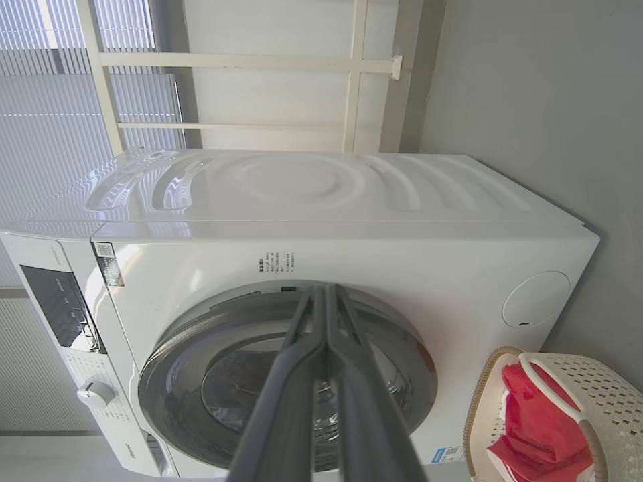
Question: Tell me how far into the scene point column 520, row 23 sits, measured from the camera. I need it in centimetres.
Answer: Relative to the camera, point column 520, row 23 sits at a depth of 59.4 cm.

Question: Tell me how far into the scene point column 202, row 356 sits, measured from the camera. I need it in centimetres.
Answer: Relative to the camera, point column 202, row 356 sits at a depth of 45.7 cm.

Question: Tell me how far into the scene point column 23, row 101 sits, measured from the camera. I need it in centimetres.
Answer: Relative to the camera, point column 23, row 101 sits at a depth of 93.9 cm.

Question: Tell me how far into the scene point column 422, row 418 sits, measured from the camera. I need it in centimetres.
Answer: Relative to the camera, point column 422, row 418 sits at a depth of 54.7 cm.

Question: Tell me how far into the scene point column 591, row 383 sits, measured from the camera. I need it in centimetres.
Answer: Relative to the camera, point column 591, row 383 sits at a depth of 37.4 cm.

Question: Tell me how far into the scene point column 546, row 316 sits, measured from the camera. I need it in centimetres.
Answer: Relative to the camera, point column 546, row 316 sits at a depth of 49.4 cm.

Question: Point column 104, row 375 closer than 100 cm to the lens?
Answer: yes

